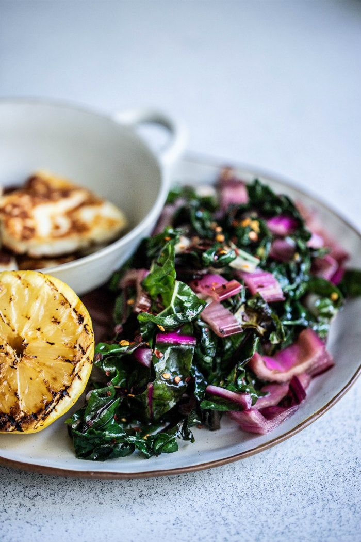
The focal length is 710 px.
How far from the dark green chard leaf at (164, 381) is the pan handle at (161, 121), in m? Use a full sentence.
The real-world distance between the pan handle at (161, 121) and the dark green chard leaf at (164, 381) is approximately 0.175 metres.
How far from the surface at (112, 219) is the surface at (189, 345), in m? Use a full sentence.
The real-world distance between the surface at (189, 345) and the surface at (112, 219) is approximately 0.099 metres.
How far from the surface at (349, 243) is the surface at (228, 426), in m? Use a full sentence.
The real-world distance between the surface at (228, 426) and the surface at (349, 243) is approximately 0.123 metres.
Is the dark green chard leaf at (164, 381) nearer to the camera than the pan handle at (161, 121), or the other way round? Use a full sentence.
Weighing the pan handle at (161, 121) against the dark green chard leaf at (164, 381) for camera distance, the nearer is the dark green chard leaf.
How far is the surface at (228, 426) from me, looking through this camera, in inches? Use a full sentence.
Measured from the camera, the surface at (228, 426) is 11.3 inches away.
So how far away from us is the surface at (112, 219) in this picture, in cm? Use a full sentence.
The surface at (112, 219) lies at roughly 36.3 centimetres from the camera.
